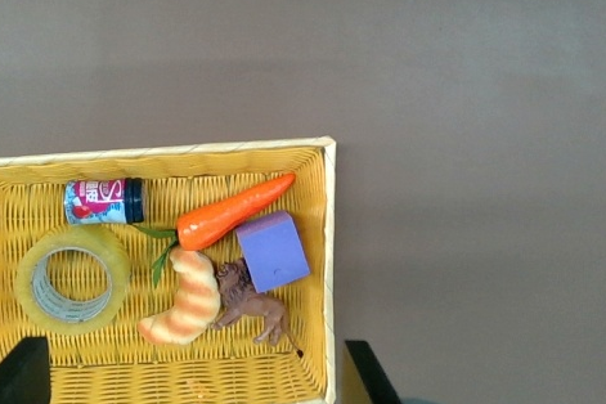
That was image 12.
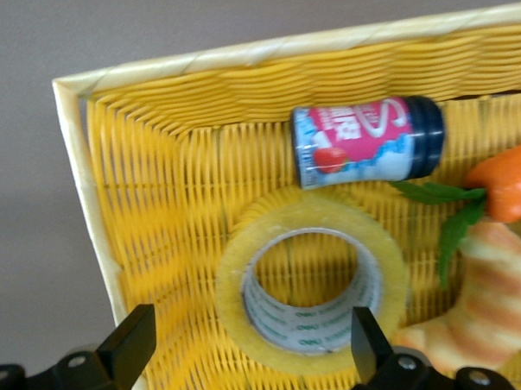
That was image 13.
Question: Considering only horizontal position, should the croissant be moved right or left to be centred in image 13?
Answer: left

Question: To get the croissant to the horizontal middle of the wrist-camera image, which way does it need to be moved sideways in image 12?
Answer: right

